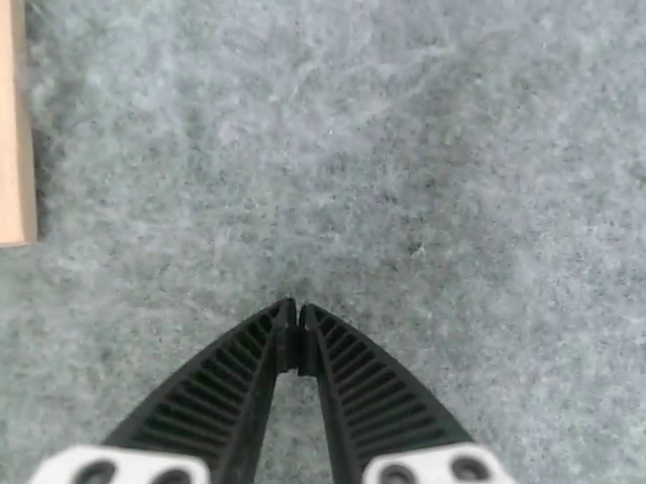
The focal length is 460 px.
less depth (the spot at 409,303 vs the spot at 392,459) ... the spot at 392,459
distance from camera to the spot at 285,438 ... 14 cm
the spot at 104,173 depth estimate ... 13 cm
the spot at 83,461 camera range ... 7 cm
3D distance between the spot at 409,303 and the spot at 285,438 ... 6 cm
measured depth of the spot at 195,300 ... 14 cm
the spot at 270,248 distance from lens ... 14 cm
